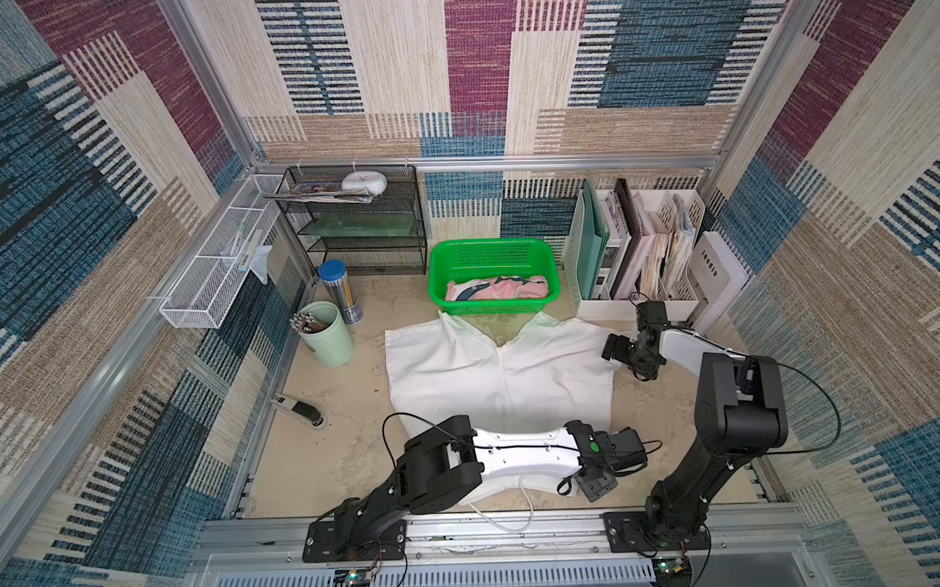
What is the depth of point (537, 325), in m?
1.07
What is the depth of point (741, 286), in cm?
91.9
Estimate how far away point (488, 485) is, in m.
0.80
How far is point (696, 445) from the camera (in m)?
0.57
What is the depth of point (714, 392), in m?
0.51
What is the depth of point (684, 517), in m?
0.65
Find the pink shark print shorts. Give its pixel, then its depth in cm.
(505, 286), 106.8 cm
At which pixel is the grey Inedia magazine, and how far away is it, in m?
(716, 276), 0.956 m
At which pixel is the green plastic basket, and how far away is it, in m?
(502, 275), 1.102 m
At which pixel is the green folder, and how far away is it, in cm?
(593, 244), 88.4 cm
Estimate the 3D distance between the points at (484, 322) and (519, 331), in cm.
10.7
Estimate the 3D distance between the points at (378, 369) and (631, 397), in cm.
66.4
